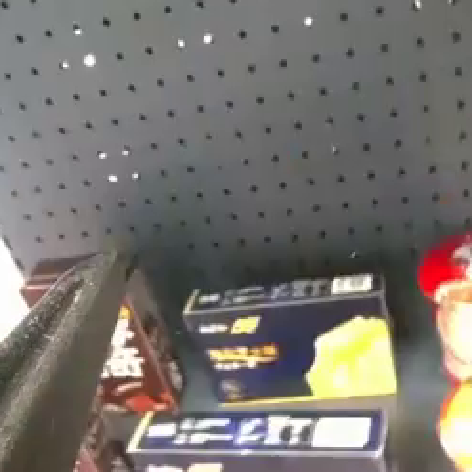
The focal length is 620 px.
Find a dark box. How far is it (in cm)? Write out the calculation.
Location: (293, 343)
Edge pixels: (200, 349), (388, 333)
Size in pixels = √((388 - 200)² + (349 - 333)²) = 189 px
True size ≈ 15.3 cm
Distance from the camera = focal length · true size / size in pixels = 620 · 15.3 / 189 = 50.2 cm
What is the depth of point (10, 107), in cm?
48.3
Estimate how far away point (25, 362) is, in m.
0.091
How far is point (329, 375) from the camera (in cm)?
51.7
